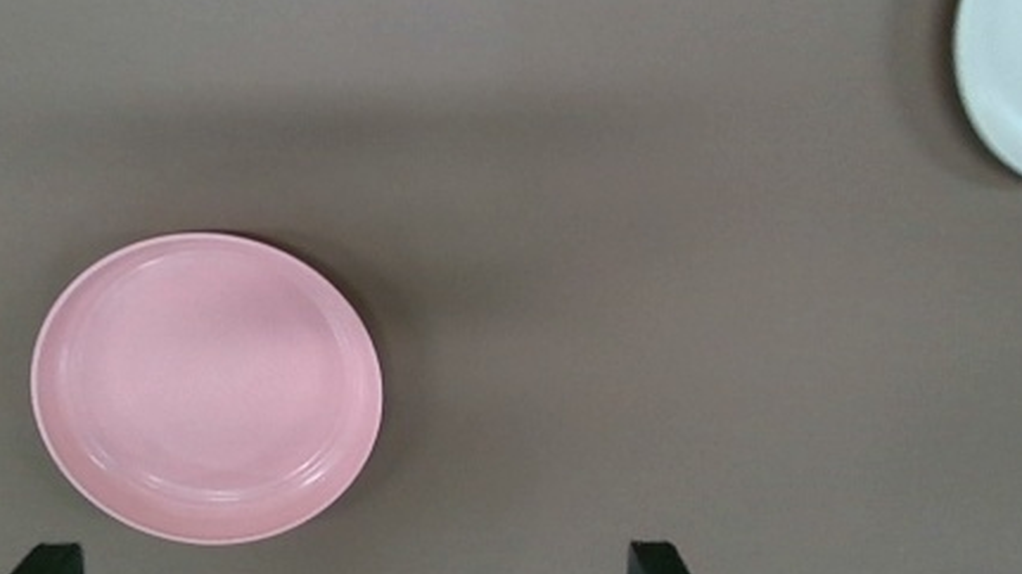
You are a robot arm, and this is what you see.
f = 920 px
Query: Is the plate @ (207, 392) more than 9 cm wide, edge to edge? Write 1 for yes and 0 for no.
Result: 1
